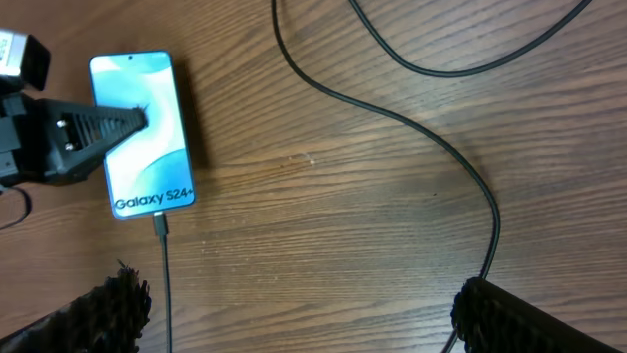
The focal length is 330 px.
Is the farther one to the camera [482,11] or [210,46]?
[210,46]

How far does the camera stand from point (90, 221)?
0.452m

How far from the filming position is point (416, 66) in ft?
0.864

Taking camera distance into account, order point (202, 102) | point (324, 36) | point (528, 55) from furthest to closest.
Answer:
point (202, 102)
point (324, 36)
point (528, 55)

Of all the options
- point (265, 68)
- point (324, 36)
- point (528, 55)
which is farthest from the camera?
point (265, 68)

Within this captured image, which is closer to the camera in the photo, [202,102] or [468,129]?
[468,129]

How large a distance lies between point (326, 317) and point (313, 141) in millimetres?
180

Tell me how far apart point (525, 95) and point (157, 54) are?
1.071ft

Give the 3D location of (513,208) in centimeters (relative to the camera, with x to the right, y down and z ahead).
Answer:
(15.6, 2.5, 25.5)

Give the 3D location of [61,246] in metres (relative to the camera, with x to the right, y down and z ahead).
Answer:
(-0.386, 0.107, 0.488)

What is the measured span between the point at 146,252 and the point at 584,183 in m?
0.462

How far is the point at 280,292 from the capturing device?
350mm

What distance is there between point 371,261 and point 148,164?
0.755 feet

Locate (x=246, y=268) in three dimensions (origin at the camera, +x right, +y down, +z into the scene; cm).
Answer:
(-7.5, 10.2, 36.1)

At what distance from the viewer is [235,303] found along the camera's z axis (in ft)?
1.234

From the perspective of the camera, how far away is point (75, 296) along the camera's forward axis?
494 mm

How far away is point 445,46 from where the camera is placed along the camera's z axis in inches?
10.01

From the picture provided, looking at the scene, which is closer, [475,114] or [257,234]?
[475,114]

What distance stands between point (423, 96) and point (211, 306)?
33.3cm

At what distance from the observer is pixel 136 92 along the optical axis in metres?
0.306

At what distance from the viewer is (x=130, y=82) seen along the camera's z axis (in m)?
0.305

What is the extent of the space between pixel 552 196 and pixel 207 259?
344mm

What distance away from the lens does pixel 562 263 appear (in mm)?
248
